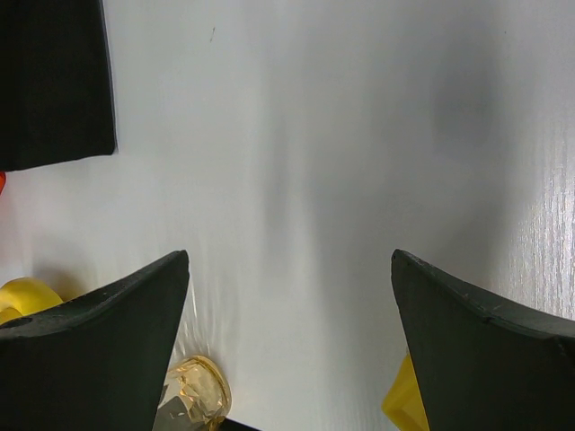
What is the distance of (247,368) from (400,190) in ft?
0.615

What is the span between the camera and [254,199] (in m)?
0.255

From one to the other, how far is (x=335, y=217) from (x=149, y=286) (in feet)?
0.449

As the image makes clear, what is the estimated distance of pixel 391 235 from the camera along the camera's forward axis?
0.675 ft

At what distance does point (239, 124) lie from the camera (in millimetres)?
253

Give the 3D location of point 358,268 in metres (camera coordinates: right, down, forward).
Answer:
(0.042, 0.031, 0.219)

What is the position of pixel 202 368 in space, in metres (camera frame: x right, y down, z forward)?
(-0.077, 0.130, 0.300)

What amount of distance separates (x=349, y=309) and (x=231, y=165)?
0.133 meters

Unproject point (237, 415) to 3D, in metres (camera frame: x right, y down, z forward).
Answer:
(-0.046, 0.167, 0.296)

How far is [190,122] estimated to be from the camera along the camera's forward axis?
0.912 ft

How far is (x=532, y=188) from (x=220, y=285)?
0.221m

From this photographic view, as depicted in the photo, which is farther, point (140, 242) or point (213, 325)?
point (140, 242)

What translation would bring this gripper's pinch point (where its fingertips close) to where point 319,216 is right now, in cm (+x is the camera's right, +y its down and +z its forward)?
(1.9, -1.8, 8.0)

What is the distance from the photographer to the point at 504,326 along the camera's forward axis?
2.78 inches

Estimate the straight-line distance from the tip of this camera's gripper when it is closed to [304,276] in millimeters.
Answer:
96

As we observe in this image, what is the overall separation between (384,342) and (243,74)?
0.664ft

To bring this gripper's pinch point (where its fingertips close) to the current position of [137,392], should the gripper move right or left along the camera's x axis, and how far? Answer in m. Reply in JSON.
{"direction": "left", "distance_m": 0.043}

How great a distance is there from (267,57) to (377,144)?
3.83 inches

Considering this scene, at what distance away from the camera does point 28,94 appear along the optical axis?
12.15 inches

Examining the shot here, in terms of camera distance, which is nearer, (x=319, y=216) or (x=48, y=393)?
(x=48, y=393)

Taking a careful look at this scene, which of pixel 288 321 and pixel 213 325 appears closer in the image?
pixel 288 321

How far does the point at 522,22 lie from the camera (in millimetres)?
160

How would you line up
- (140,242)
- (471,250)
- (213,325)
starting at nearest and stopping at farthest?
(471,250)
(213,325)
(140,242)

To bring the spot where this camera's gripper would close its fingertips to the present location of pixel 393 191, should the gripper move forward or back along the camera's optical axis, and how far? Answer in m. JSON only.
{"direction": "forward", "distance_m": 0.052}

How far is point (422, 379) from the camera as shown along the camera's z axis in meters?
0.114

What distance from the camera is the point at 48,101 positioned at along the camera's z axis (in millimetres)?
319

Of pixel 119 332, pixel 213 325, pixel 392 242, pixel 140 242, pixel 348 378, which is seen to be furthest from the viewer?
pixel 140 242
